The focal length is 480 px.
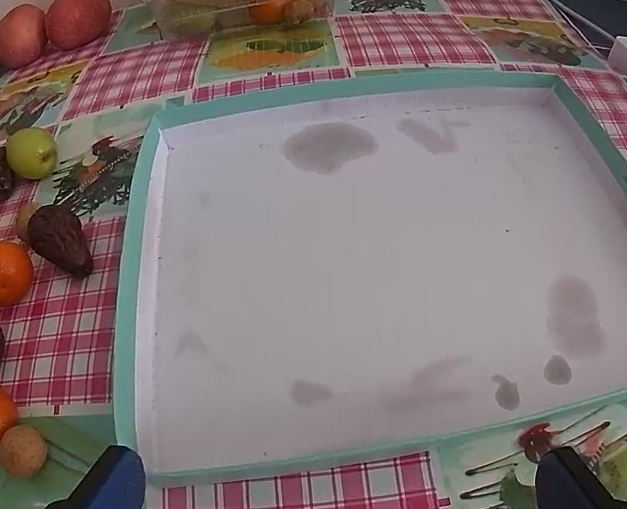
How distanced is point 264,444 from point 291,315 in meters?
0.064

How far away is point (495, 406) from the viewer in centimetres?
19.2

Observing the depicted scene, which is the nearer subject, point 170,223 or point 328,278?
point 328,278

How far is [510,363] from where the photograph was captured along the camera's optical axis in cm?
20.4

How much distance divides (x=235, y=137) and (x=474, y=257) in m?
0.172

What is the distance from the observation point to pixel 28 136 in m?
0.298

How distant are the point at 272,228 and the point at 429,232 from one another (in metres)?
0.086

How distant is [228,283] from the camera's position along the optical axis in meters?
0.241

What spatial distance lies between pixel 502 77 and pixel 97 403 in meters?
0.321

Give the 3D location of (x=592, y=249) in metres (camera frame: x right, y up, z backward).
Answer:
(0.158, 0.007, -0.238)

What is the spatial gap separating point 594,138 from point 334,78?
18.9cm

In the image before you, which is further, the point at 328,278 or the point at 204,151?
the point at 204,151

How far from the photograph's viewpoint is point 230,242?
25.7 cm

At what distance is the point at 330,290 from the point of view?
0.234 metres

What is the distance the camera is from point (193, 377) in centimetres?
21.2

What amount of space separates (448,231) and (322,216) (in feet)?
0.228

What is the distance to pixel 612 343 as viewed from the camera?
0.203 meters

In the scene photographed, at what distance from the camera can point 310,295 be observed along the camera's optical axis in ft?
0.764

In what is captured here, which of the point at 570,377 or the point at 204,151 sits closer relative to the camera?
the point at 570,377

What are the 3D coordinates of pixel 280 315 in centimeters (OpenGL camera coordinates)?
(-1.6, -2.9, -22.7)

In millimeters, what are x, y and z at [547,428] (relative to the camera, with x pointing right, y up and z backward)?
(105, -76, -184)

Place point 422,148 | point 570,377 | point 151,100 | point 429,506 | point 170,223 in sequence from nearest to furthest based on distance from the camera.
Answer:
1. point 429,506
2. point 570,377
3. point 170,223
4. point 422,148
5. point 151,100

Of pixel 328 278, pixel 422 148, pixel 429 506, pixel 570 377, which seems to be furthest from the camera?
pixel 422 148
